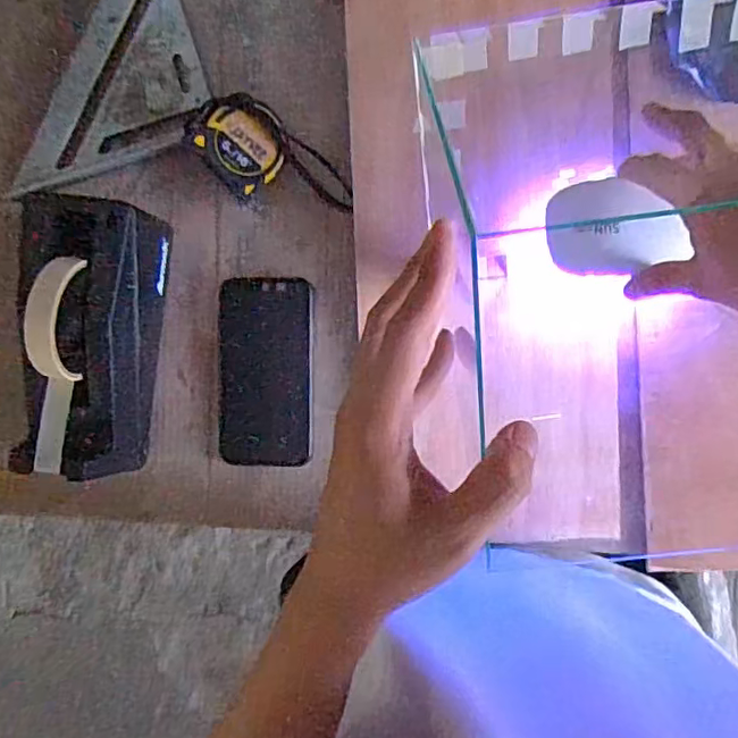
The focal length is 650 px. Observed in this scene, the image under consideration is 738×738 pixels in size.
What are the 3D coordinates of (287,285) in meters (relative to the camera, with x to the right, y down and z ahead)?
(-0.066, -0.068, 0.526)

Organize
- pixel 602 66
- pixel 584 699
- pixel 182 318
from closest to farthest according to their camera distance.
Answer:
pixel 584 699 → pixel 602 66 → pixel 182 318

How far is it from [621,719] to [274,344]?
0.356 meters

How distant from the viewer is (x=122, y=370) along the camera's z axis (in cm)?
47.6

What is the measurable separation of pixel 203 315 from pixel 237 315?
0.095 ft

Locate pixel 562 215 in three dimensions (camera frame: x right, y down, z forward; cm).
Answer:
(12.7, -10.1, 42.6)

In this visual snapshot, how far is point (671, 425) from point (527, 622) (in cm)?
22.7

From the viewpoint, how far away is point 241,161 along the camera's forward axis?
49.1 centimetres

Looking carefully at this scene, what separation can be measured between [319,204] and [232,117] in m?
0.091

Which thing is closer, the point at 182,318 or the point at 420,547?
the point at 420,547

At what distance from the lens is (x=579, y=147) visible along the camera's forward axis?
492 millimetres

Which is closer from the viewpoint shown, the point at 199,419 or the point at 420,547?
the point at 420,547

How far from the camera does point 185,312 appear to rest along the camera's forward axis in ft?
1.760

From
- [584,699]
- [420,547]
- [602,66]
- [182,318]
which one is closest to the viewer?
[420,547]

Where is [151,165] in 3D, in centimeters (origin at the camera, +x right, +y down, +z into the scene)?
(-17.2, -16.2, 51.4)

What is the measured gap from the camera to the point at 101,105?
515 millimetres

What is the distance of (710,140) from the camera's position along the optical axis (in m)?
0.361

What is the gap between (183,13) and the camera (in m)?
0.519

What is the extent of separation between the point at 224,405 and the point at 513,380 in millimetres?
236

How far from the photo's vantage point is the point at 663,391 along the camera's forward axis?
50.9 centimetres

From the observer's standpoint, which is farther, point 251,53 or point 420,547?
point 251,53

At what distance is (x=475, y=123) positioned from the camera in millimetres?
481

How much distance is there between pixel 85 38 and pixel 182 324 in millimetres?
237
